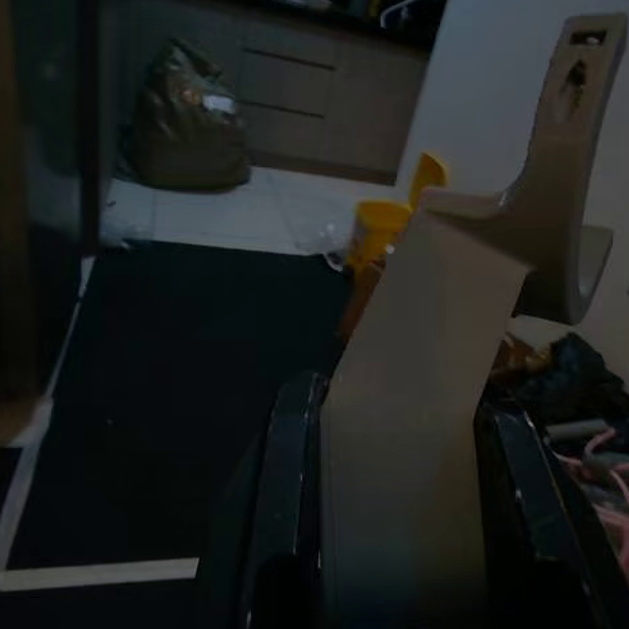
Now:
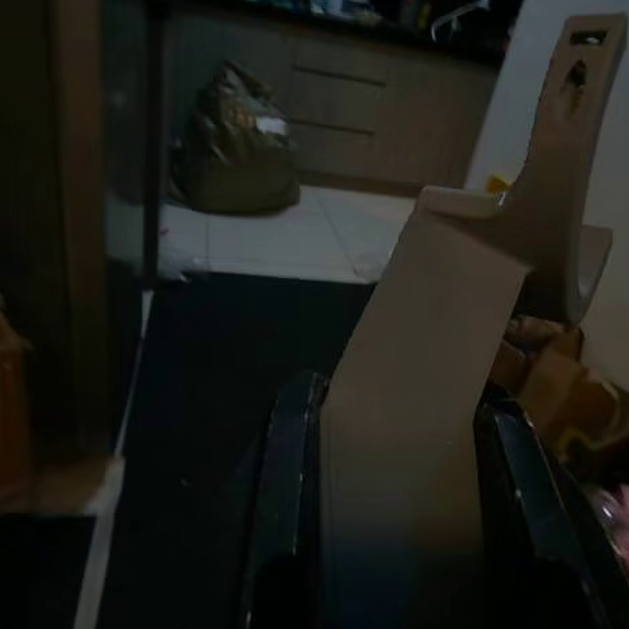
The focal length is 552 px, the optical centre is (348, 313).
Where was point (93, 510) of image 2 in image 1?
[19, 444]
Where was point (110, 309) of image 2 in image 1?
[35, 256]
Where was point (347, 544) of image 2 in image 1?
on the gripper
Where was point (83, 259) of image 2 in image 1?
[5, 206]
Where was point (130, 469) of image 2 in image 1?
[59, 409]
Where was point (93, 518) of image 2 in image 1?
[19, 450]
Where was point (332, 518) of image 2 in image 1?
on the gripper
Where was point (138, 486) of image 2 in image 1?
[64, 424]
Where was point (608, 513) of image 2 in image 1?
hidden
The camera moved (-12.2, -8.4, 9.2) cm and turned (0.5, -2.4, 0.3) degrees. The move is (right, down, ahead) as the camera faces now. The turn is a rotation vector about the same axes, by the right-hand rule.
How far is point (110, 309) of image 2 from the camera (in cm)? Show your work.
Match in image 1: (35, 256)
Lens distortion: small
Without the rotation = (35, 256) rotated by (-0.5, 2.4, -0.3) degrees = (65, 264)
Shift in x = 65 - 110 = -45 px
Pixels from centre = 65 - 348 = -283 px
Depth = (focal length * move right - pixels from centre * move ahead) / shift = (552 * (-12.2) - (-283) * 9.2) / (-45) = (-6734.4 - (-2603.6)) / (-45) = -4130.8 / (-45) = 91.8 cm
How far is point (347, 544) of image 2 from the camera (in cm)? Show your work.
Match in image 1: it moves with the camera, so can't triangulate
Depth by eye: about 7.7 cm
